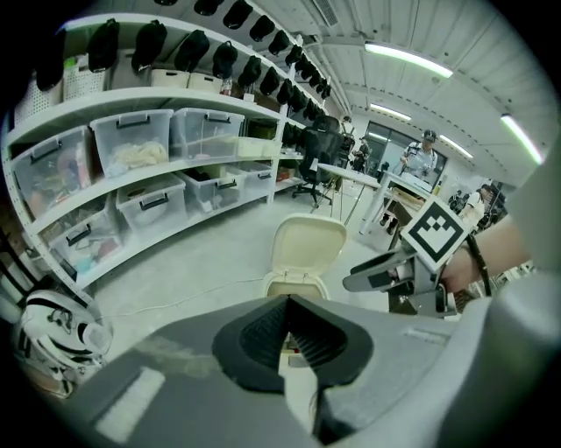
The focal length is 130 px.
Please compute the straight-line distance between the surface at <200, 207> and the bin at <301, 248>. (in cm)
88.8
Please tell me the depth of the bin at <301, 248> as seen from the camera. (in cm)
35.5
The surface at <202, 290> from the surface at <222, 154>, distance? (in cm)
90.1
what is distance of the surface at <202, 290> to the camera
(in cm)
67.8
